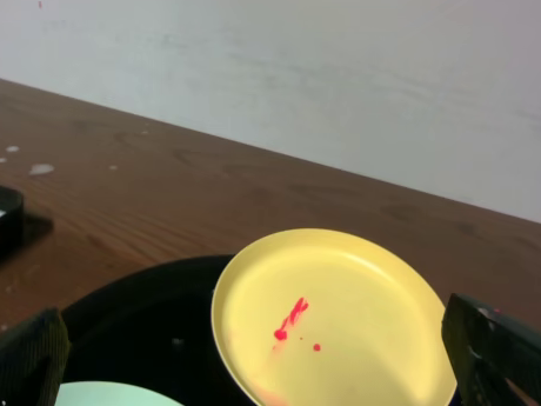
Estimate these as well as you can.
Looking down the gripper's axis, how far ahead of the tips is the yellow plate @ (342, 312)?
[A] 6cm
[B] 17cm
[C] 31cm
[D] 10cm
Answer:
B
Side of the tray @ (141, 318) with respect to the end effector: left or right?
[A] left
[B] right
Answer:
A
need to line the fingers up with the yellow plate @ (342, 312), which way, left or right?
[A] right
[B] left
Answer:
A
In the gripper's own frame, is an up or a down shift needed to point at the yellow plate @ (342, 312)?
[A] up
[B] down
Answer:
B
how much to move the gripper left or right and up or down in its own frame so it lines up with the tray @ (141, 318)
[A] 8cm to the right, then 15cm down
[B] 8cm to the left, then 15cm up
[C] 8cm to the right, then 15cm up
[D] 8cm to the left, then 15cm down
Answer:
D
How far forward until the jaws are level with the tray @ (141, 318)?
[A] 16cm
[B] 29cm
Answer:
A
